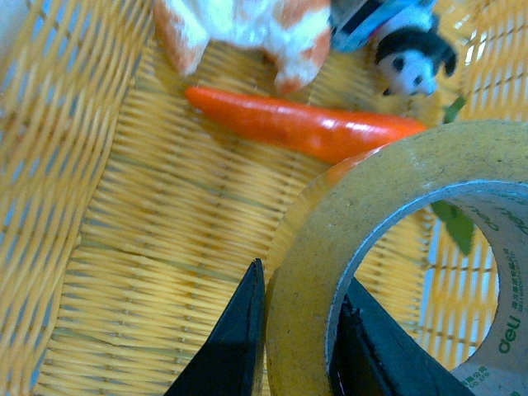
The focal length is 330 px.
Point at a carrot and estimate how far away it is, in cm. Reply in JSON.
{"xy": [297, 127], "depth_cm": 17.7}
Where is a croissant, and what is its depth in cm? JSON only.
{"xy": [240, 28], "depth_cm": 17.2}
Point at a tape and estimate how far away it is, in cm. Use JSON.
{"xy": [330, 239], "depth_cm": 7.5}
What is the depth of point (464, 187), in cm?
7.6
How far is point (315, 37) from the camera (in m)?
0.177
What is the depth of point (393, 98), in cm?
22.5
